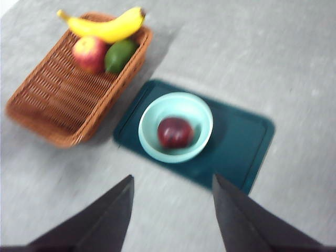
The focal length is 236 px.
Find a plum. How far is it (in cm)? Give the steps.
Location: (175, 132)
Edge pixels: (157, 133), (193, 133)
Span in pixels = 193 - 157 = 36 px
True span ≈ 5.9 cm
Distance from the camera = focal length * true span / span in pixels = 236 * 5.9 / 36 = 38.7 cm
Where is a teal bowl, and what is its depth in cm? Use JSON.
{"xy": [151, 114], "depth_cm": 41.3}
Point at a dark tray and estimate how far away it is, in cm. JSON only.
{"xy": [242, 141], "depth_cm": 41.2}
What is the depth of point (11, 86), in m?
0.562
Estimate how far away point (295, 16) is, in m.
0.516
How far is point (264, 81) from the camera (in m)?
0.460
